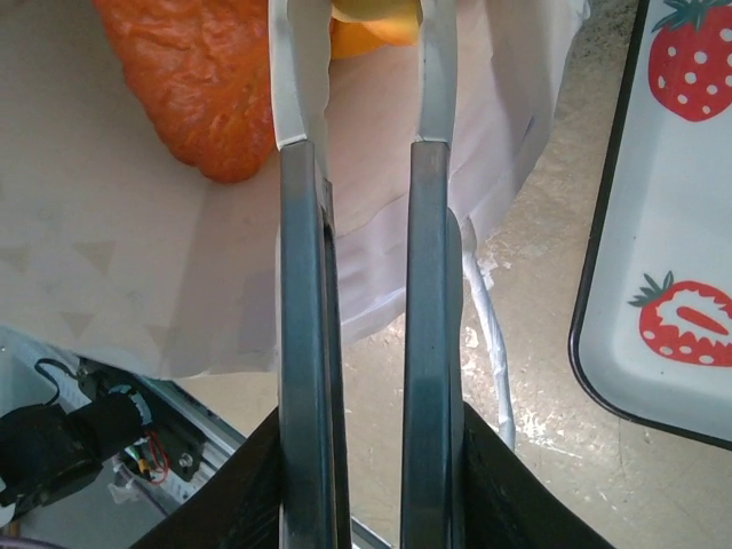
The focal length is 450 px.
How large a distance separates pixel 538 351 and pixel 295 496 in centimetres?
24.8

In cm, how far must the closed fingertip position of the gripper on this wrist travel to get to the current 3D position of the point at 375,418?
27.9

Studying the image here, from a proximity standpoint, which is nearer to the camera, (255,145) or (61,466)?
(255,145)

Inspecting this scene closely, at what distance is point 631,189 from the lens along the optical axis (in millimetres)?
240

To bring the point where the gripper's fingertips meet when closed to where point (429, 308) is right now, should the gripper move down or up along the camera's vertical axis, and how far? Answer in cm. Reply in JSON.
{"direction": "up", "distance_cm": 2.6}

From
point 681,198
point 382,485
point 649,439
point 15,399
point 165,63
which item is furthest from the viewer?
point 15,399

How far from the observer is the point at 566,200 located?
0.858 ft

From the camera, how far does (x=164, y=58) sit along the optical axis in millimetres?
174

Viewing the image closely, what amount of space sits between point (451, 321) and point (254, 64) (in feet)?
0.49

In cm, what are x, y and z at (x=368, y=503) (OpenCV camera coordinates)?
(0.2, 20.1, 38.6)

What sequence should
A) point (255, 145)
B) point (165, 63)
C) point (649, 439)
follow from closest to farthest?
1. point (165, 63)
2. point (255, 145)
3. point (649, 439)

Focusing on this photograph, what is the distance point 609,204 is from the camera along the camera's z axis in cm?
24.1

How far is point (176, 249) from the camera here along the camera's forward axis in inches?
7.84

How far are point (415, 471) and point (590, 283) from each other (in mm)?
212

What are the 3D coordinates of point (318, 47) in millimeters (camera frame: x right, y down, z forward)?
(-11, -52, 104)

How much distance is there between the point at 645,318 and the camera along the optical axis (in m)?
0.25

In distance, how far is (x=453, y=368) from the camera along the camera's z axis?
81mm

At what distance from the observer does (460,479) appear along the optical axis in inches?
2.96

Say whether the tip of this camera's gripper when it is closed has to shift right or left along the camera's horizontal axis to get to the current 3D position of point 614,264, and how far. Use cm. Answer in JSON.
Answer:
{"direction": "right", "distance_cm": 13.9}

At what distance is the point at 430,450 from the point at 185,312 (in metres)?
0.14

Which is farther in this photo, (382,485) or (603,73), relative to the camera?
(382,485)

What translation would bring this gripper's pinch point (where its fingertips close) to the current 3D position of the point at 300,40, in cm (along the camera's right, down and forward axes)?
(-1.6, -8.4, 0.3)

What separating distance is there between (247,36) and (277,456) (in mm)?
165

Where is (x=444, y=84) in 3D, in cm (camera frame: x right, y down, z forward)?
(1.6, -3.8, 9.1)

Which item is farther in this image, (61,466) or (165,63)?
(61,466)

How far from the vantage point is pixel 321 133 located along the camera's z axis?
9.8 centimetres
